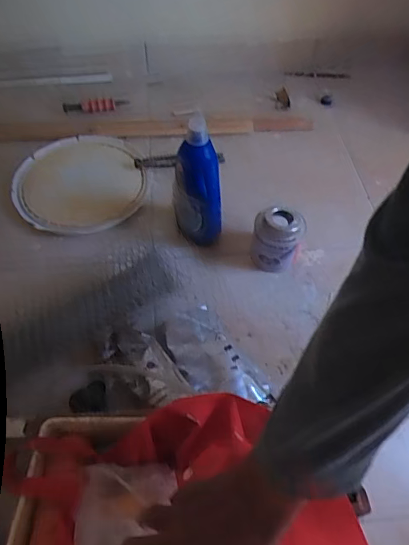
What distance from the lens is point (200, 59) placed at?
1.316 m

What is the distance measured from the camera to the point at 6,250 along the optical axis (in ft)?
2.898

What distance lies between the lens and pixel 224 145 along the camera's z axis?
112.7 cm

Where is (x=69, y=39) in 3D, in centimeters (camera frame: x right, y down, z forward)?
(-35.6, -61.6, 116.5)

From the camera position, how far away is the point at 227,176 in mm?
1070

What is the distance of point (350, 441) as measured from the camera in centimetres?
27.9

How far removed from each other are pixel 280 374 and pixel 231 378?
94 millimetres

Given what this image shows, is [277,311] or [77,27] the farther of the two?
[77,27]

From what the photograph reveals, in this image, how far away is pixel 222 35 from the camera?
1239mm

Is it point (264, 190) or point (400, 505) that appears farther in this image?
point (264, 190)

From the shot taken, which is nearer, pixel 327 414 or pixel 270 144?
pixel 327 414

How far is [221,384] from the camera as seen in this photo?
70.9 centimetres

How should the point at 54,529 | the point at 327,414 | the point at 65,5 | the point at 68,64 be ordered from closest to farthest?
the point at 327,414 → the point at 54,529 → the point at 65,5 → the point at 68,64

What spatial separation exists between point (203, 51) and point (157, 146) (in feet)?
1.199

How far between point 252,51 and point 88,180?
2.201 ft

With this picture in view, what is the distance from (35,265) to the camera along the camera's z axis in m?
0.873

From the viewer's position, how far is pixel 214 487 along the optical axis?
14.19 inches

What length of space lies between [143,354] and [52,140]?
27.82 inches

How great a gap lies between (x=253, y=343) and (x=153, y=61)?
0.947 metres

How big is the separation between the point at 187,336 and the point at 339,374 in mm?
487

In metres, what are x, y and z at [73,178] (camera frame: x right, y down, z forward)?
(-0.298, -0.214, 1.010)

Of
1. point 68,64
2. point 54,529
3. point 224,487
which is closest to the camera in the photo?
point 224,487

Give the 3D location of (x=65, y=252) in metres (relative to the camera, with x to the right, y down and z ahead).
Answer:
(-0.278, -0.040, 0.888)
